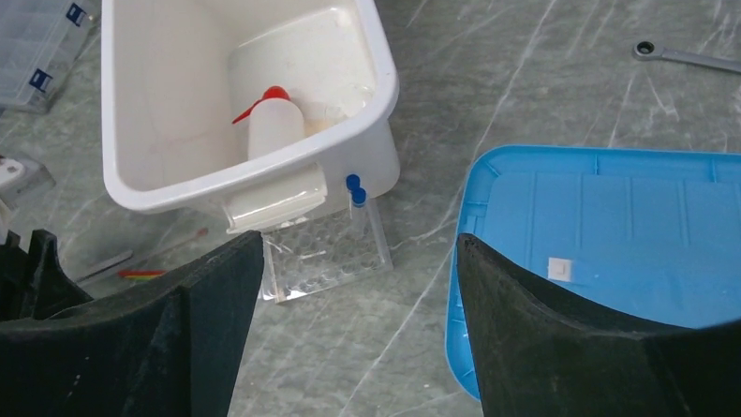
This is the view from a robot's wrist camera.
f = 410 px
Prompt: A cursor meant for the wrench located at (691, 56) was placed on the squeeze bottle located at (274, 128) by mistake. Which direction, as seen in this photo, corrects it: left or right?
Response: right

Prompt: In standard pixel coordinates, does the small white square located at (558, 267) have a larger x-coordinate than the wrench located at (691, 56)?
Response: no

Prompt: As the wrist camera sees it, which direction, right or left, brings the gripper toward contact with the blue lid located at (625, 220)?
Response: right

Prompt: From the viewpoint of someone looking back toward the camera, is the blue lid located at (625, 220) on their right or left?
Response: left

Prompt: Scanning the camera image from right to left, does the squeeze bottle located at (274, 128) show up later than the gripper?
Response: yes

